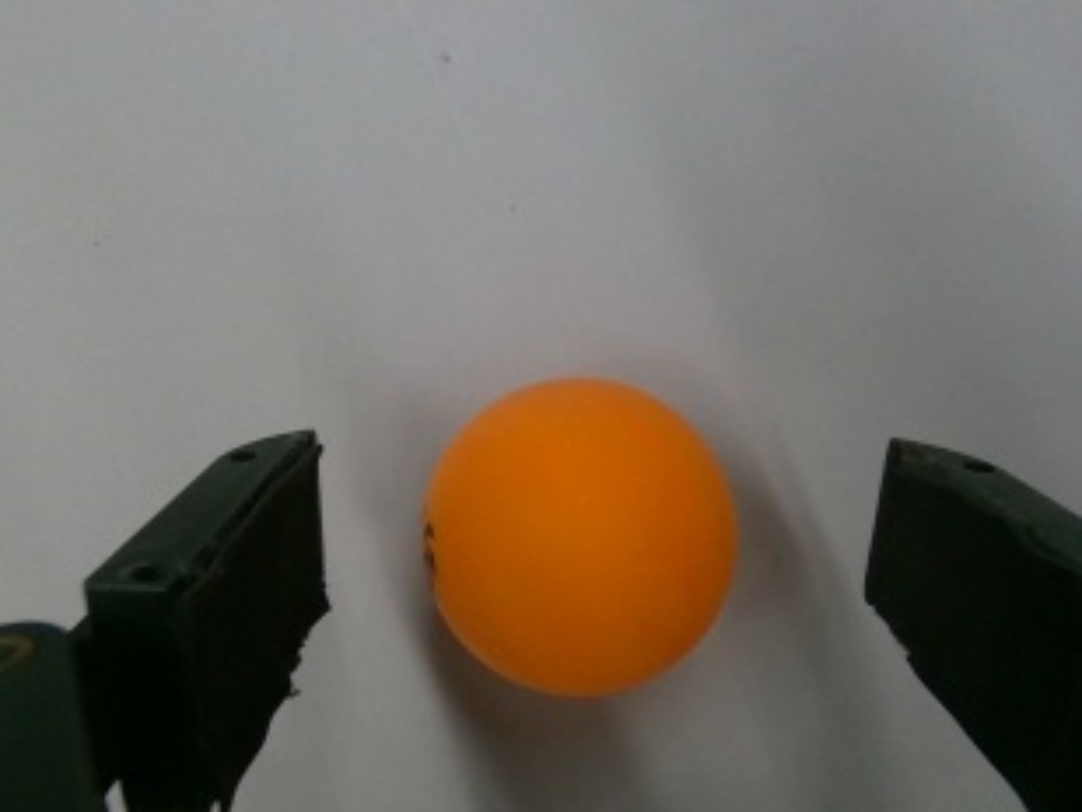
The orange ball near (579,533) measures 3.7 cm across.
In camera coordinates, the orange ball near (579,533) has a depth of 8.5 cm.
